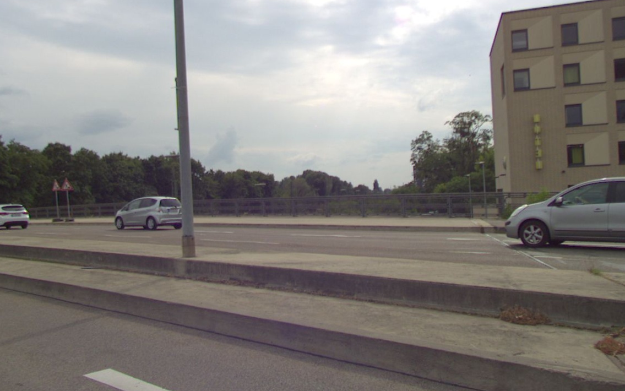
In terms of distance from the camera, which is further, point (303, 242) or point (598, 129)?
point (598, 129)

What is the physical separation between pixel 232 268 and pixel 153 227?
17241 millimetres

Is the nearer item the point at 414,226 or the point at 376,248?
the point at 376,248

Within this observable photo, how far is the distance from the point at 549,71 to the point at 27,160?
67337mm

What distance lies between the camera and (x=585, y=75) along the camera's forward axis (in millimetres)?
39096

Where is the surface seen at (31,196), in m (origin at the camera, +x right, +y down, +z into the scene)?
(-40.05, 0.13, 75.84)

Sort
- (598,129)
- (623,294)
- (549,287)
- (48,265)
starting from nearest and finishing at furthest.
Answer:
(623,294) → (549,287) → (48,265) → (598,129)

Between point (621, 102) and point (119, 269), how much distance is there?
38.5 m

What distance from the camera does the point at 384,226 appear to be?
21.0 m

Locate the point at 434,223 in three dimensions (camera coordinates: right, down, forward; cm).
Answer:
(459, 105, 2123)

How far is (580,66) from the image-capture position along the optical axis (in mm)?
39183

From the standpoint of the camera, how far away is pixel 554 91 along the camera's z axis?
39488 millimetres

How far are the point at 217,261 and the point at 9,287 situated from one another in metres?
4.13

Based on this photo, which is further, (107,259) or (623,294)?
(107,259)

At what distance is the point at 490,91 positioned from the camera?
5246 centimetres

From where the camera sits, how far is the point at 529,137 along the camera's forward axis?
3986 cm

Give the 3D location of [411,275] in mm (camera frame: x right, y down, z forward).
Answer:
(1143, 915, 6538)

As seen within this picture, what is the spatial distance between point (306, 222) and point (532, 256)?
16051 millimetres

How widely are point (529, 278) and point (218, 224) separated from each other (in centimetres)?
2229

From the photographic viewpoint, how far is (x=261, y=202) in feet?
102

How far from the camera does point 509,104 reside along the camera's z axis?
132ft

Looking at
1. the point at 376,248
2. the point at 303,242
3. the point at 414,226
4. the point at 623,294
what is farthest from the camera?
the point at 414,226

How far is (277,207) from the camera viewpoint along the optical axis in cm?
3030
